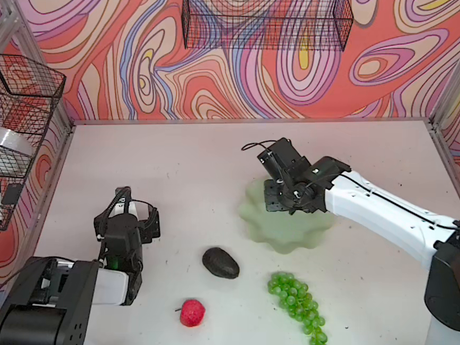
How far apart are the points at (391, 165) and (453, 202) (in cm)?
19.0
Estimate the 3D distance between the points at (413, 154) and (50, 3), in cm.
108.5
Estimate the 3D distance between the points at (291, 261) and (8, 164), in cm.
64.4
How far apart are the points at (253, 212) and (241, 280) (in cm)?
17.8
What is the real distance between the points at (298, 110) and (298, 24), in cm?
30.6
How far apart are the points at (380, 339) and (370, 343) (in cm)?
2.7
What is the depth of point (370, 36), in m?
1.053
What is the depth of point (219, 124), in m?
1.263
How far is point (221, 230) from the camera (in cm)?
99.1
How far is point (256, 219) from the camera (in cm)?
98.3
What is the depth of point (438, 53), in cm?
110.5
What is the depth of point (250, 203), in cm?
99.8
